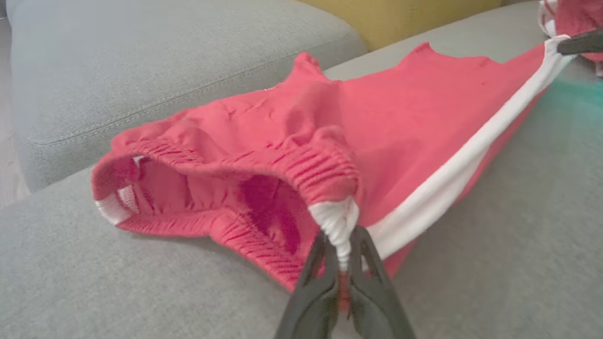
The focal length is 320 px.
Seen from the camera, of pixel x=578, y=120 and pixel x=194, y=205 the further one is pixel x=578, y=120.
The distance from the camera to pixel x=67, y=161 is 421 mm.
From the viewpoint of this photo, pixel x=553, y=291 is 135 mm away.
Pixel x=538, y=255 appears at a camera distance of 150 mm.
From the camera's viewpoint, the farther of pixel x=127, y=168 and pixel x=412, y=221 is pixel x=127, y=168.
